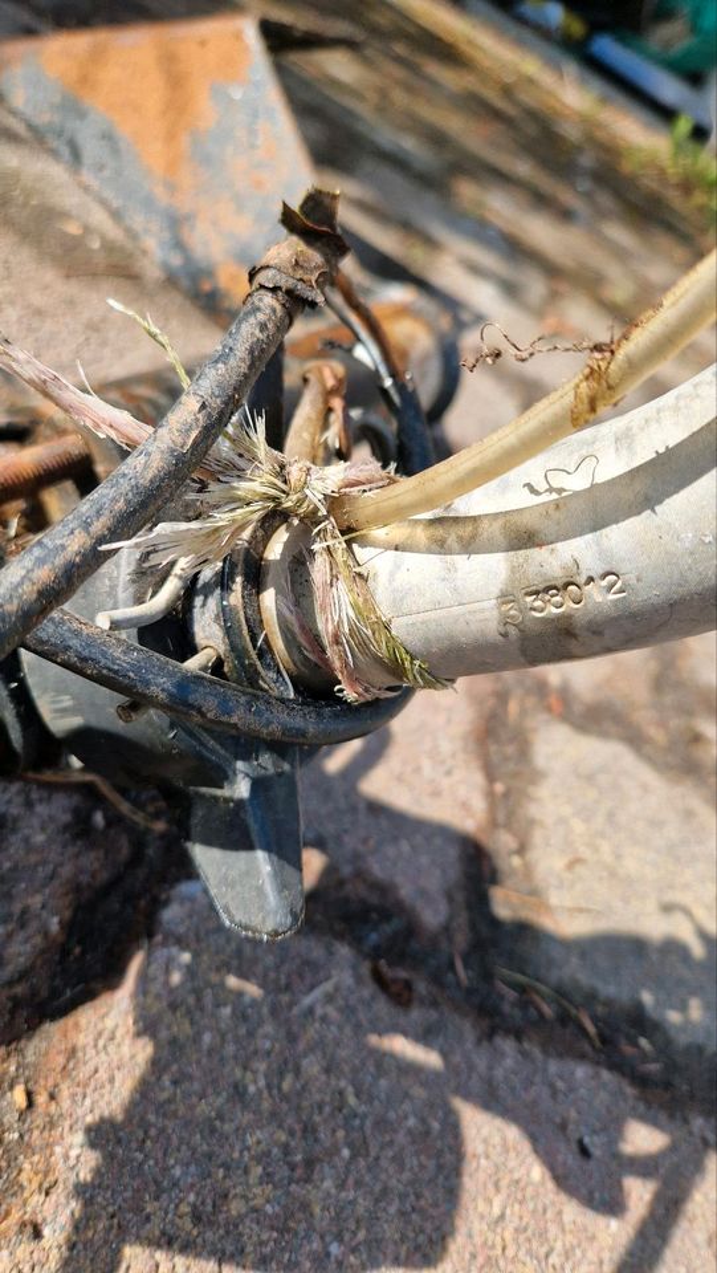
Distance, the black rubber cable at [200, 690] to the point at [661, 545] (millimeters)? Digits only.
106
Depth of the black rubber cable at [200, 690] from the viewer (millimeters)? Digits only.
262
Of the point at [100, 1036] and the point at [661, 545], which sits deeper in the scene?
point at [100, 1036]
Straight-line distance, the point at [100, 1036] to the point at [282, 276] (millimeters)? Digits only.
231
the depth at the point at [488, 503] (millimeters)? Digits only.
255
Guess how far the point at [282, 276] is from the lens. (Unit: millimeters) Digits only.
264
